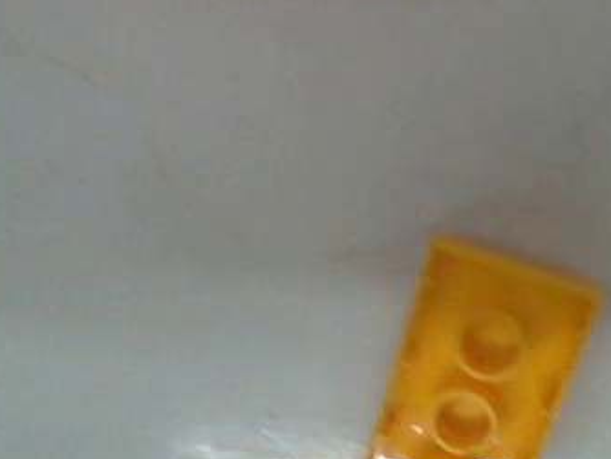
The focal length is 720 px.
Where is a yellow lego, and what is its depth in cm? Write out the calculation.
Location: (498, 326)
Edge pixels: (390, 383), (545, 438)
Size in pixels = √((545 - 390)² + (438 - 383)²) = 164 px
Physical size ≈ 3.1 cm
Depth = focal length × physical size / size in pixels = 720 × 3.1 / 164 = 13.6 cm
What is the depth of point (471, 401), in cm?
13.6
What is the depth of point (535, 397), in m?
0.132
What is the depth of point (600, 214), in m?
0.132
